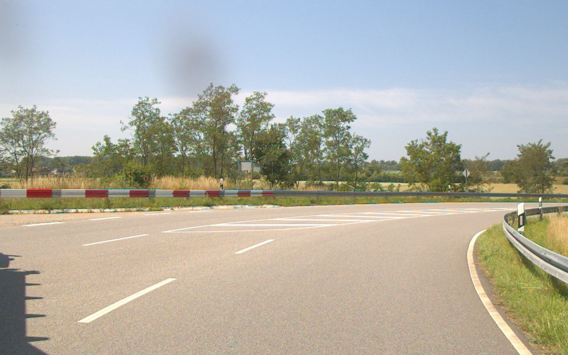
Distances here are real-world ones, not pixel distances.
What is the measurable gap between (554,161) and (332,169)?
86.6 ft

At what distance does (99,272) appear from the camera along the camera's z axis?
9329mm

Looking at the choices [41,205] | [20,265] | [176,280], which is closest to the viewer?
[176,280]

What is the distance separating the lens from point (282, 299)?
766 centimetres

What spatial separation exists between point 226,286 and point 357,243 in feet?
25.0

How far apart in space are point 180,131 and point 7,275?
100ft

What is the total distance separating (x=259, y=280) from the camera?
29.7ft

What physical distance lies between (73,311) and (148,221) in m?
12.7

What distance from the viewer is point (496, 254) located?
40.0 feet

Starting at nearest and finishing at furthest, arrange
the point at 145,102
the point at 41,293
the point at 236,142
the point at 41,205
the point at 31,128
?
the point at 41,293
the point at 41,205
the point at 31,128
the point at 145,102
the point at 236,142

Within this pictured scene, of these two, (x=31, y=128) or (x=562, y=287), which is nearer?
(x=562, y=287)

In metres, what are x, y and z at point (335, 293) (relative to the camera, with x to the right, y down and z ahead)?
(0.74, 1.58, 8.21)

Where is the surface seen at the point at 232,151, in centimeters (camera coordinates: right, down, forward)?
(-392, -186, 4452)

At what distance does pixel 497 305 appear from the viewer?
7.80 metres

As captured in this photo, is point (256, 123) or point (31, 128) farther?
point (256, 123)

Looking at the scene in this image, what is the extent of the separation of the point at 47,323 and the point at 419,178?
174 ft

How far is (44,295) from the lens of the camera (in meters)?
7.47

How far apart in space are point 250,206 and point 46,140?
17.2 metres

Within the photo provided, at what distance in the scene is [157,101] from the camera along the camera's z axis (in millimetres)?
38700

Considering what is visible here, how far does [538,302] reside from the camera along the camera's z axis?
6937 millimetres

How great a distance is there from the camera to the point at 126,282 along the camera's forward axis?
8.58 metres

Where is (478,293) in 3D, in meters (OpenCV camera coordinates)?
(2.96, 1.68, 8.67)

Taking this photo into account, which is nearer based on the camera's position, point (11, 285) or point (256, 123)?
point (11, 285)
